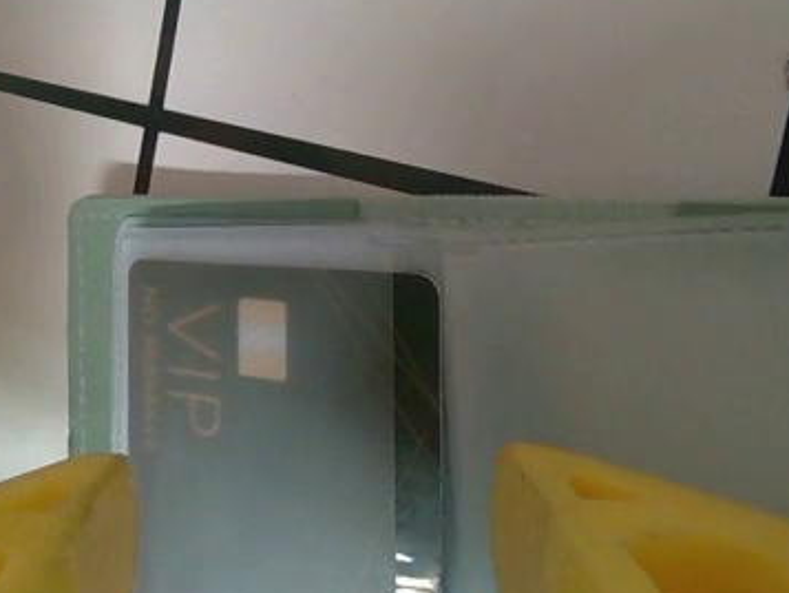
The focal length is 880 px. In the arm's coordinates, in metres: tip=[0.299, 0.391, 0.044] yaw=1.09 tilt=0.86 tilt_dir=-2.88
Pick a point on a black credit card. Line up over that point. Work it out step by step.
Black credit card: at (283, 383)
Going straight down, the gripper lands at: (388, 471)
Error right in the image ≈ -0.013 m
Error up in the image ≈ 0.010 m
Image right, in the arm's axes = (cos(yaw), sin(yaw)) = (cos(1.09), sin(1.09)) = (0.462, 0.887)
Image up, in the arm's axes = (-sin(yaw), cos(yaw)) = (-0.887, 0.462)
Move = error right · image right + error up · image up = -0.013 · (0.462, 0.887) + 0.010 · (-0.887, 0.462) = (-0.015, -0.007) m
Goal = tip + move = (0.299, 0.391) + (-0.015, -0.007) = (0.284, 0.384) m
Distance to move = √((-0.015)² + (-0.007)²) = 0.017 m
Lined up before moving (within 0.02 m)? 0.017 < 0.02, so yes
